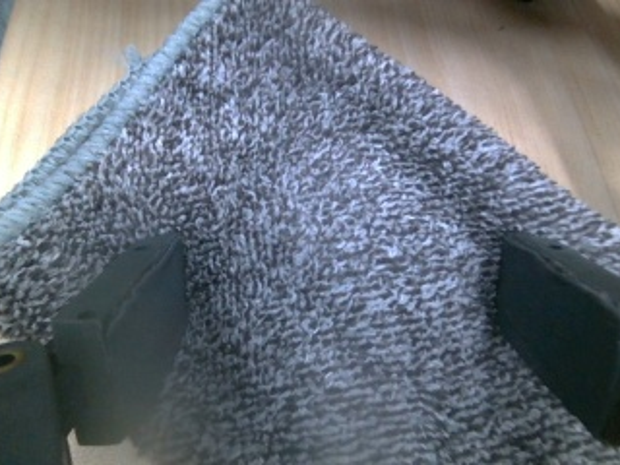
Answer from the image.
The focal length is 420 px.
The range from the camera to the grey terry cloth @ [330, 194] is 10cm.
The Euclidean distance from the grey terry cloth @ [330, 194] to the point at [270, 378] measures 4cm.
The range from the camera to the point at [231, 183] is 10cm.
The Euclidean distance from the point at [231, 183] to the point at [545, 247] measures 7cm.
In camera coordinates, the point at [84, 396] has a depth of 6cm.
